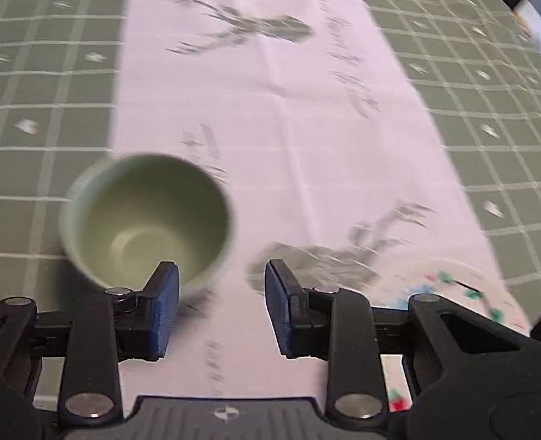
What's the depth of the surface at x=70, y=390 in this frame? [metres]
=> 0.064 metres
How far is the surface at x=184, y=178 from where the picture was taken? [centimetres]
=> 27.9 centimetres
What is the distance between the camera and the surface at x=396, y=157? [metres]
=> 0.387 metres
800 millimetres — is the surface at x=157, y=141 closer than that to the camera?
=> yes
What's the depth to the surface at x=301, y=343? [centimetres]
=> 10.5 centimetres
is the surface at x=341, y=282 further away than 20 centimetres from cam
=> yes
